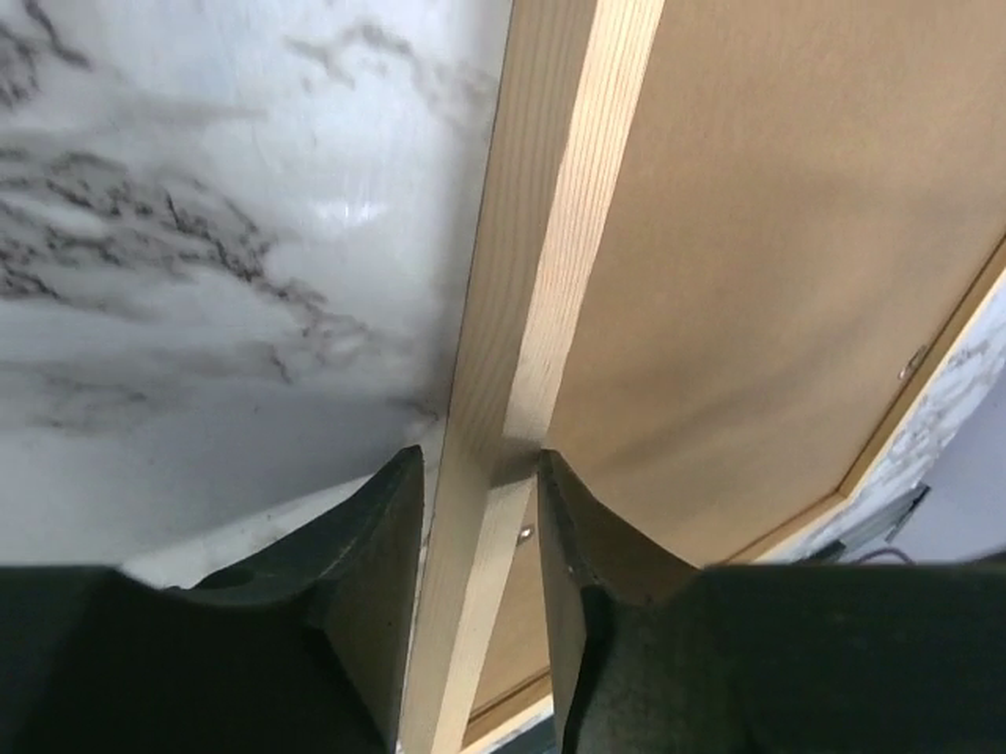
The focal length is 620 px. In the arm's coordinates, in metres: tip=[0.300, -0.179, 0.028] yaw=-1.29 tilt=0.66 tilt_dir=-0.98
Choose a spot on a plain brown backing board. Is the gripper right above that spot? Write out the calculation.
Plain brown backing board: at (808, 208)
Going straight down, the gripper lands at: (480, 462)
Gap right in the picture ≈ 0.133 m
Gap up in the picture ≈ 0.029 m
Picture right, in the arm's axes = (cos(yaw), sin(yaw)) = (cos(-1.29), sin(-1.29)) = (0.277, -0.961)
Picture up, in the arm's axes = (-sin(yaw), cos(yaw)) = (0.961, 0.277)
Move = gap right × picture right + gap up × picture up = 0.133 × (0.277, -0.961) + 0.029 × (0.961, 0.277) = (0.065, -0.120) m
New position = tip + move = (0.300, -0.179) + (0.065, -0.120) = (0.365, -0.299) m
Distance to move = √(0.065² + (-0.120)²) = 0.136 m
Lined up (within 0.02 m)? 0.136 ≥ 0.02, so no
